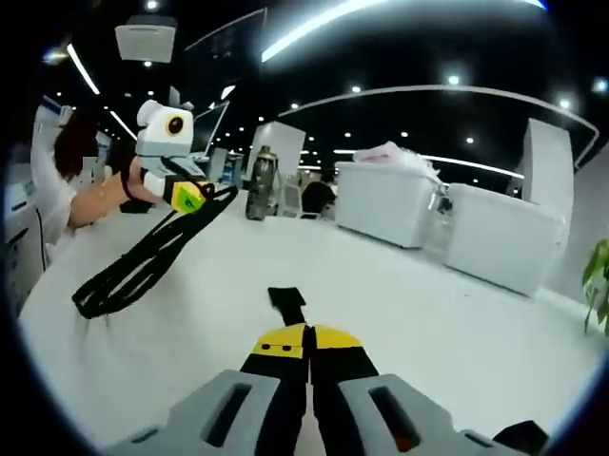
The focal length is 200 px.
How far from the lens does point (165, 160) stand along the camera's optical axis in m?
0.190

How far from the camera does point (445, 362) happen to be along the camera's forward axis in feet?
0.399

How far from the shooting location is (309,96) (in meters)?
3.365

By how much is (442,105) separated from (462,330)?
12.096 ft

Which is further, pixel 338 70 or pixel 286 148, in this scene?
pixel 286 148

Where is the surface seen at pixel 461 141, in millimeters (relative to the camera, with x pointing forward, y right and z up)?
(3088, 3066, 1835)

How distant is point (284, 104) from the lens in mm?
3825

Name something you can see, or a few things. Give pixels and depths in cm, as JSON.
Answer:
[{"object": "bottle", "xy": [259, 183], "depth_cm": 59.7}, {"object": "black Velcro strap", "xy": [287, 302], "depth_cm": 19.6}, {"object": "worktop", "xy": [409, 313], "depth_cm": 21.1}]

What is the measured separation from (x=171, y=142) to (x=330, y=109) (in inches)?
176.37

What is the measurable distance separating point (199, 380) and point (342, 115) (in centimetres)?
476.8

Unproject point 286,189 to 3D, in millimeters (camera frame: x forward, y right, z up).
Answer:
(2866, -403, 566)

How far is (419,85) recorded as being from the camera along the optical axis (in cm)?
193.8

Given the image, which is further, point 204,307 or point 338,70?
point 338,70

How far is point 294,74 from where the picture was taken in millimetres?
2724

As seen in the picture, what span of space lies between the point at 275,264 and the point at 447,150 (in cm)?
502.4

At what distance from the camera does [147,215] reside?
14.93 inches

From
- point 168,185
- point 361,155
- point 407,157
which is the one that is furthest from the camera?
point 361,155

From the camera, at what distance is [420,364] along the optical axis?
12.3cm
